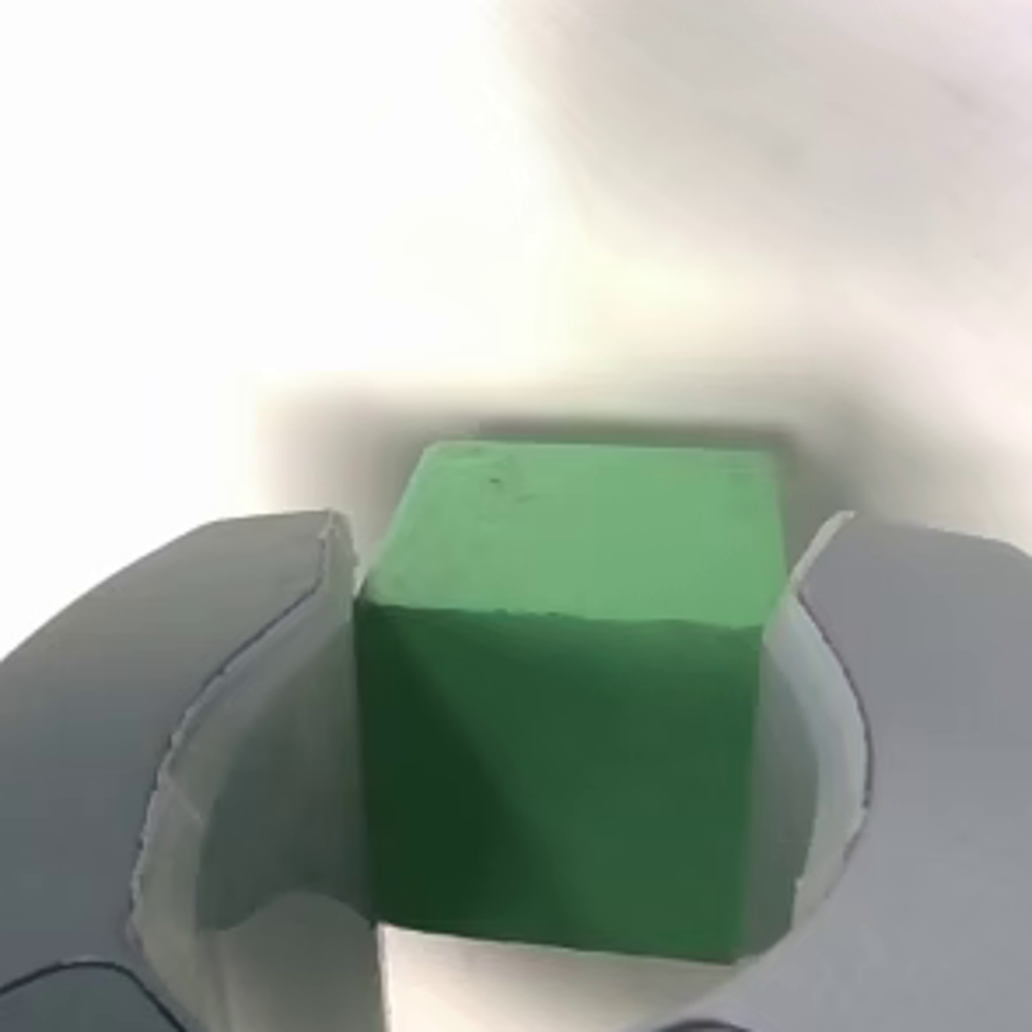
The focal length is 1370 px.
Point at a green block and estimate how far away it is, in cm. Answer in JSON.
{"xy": [564, 599], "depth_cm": 12.0}
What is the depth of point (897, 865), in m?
0.073
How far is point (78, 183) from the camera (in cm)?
17.0
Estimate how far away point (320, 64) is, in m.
0.157
